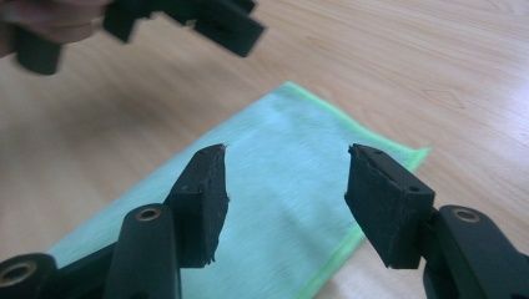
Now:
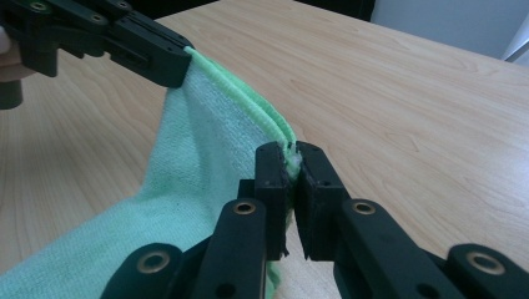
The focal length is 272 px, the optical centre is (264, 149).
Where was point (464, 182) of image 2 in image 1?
[522, 138]
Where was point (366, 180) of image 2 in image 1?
[412, 144]
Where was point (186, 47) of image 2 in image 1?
moved
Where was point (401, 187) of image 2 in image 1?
[452, 149]
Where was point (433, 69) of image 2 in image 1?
[462, 13]
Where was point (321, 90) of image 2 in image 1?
[342, 46]
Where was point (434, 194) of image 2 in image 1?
[491, 155]
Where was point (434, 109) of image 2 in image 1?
[472, 58]
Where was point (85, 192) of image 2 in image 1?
[96, 184]
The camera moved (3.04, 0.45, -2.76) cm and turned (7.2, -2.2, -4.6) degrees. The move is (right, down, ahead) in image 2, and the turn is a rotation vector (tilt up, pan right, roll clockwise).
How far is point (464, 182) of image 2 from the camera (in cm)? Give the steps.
Same point in image 1: (522, 138)
Lens distortion: small
With the camera's turn undone = (522, 138) rotated by (-7.2, 2.2, 4.6) degrees = (543, 195)
Parallax in x = 543 - 464 = 79 px
Pixels from centre = 543 - 264 = 279 px
Depth = (focal length * move right - pixels from centre * move ahead) / parallax = (272 * 3.04 - 279 * (-2.76)) / 79 = (826.88 - (-770.04)) / 79 = 1596.92 / 79 = 20.2 cm
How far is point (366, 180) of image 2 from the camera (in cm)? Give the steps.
Same point in image 1: (412, 144)
Lens distortion: small
With the camera's turn undone = (412, 144) rotated by (-7.2, 2.2, 4.6) degrees = (426, 191)
Parallax in x = 426 - 366 = 60 px
Pixels from centre = 426 - 264 = 162 px
Depth = (focal length * move right - pixels from centre * move ahead) / parallax = (272 * 3.04 - 162 * (-2.76)) / 60 = (826.88 - (-447.12)) / 60 = 1274 / 60 = 21.2 cm
